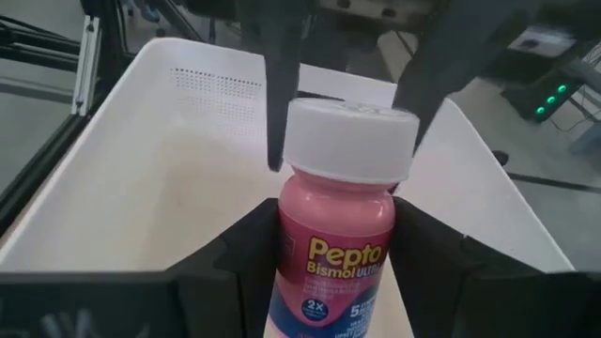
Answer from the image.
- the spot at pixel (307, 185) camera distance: 0.09 m
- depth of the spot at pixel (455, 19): 0.10 m
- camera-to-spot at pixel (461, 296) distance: 0.06 m
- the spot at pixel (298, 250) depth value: 0.09 m
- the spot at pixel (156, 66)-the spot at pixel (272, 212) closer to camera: the spot at pixel (272, 212)
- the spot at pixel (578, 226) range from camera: 1.83 m
